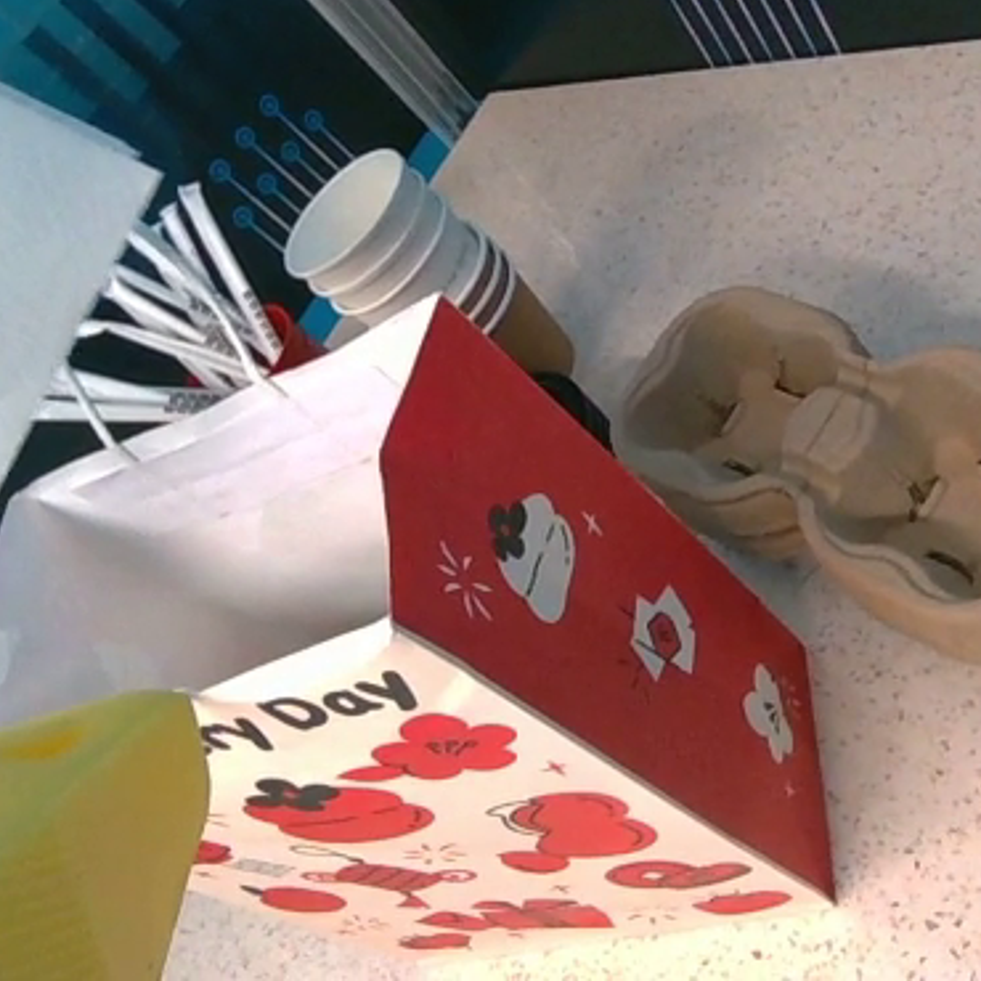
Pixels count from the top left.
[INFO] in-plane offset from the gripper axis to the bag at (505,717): 2.8 centimetres left and 13.3 centimetres down
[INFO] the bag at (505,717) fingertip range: 19.0 centimetres
